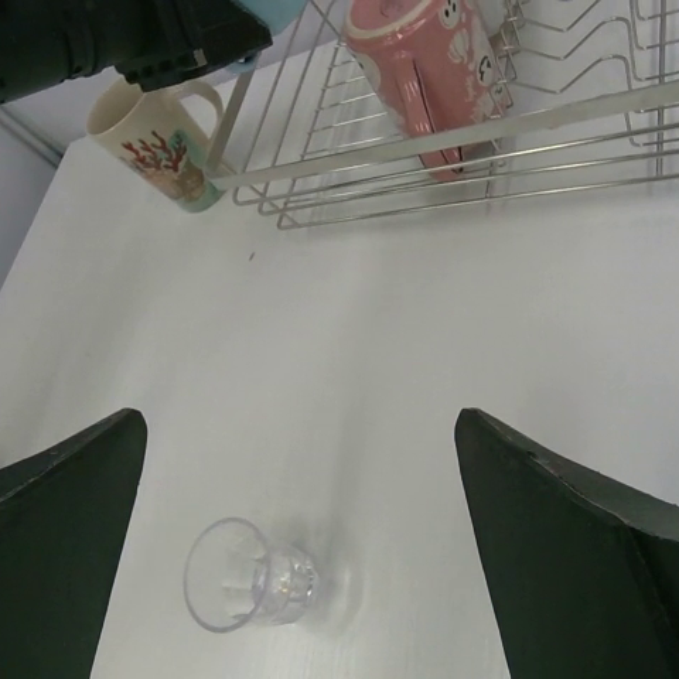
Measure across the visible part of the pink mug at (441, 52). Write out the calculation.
Real span: about 8.5 cm
Edges: (368, 77), (486, 38)
Apparent span = sqrt((486 - 368)^2 + (77 - 38)^2) = 124 px
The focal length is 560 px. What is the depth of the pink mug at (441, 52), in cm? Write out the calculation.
Depth = focal length * real span / apparent span = 560 * 8.5 / 124 = 38.4 cm
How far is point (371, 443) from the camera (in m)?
0.393
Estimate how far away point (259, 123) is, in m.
0.647
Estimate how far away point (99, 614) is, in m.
0.117
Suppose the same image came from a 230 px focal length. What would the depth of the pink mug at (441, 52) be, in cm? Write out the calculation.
Depth = focal length * real span / apparent span = 230 * 8.5 / 124 = 15.8 cm
